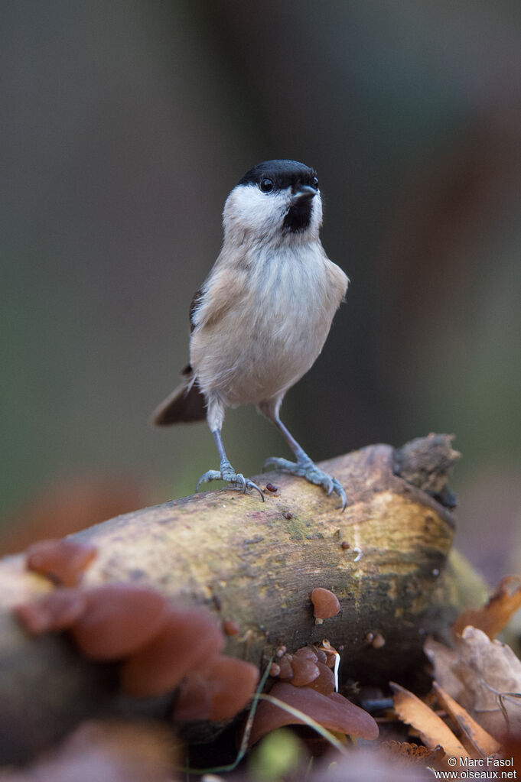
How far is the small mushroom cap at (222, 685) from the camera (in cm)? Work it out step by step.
Endpoints: (180, 688), (255, 688)
Physical size ≈ 2.0 cm
Apparent size = 255 - 180 = 75 px
Focal length ≈ 9370 px
Depth = focal length · physical size / apparent size = 9370 · 2.0 / 75 = 249.9 cm
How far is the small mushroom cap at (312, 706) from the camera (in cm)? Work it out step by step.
Endpoints: (251, 729), (377, 726)
Physical size ≈ 3.3 cm
Apparent size = √((377 - 251)² + (729 - 726)²) = 126 px
Depth = focal length · physical size / apparent size = 9370 · 3.3 / 126 = 245.4 cm
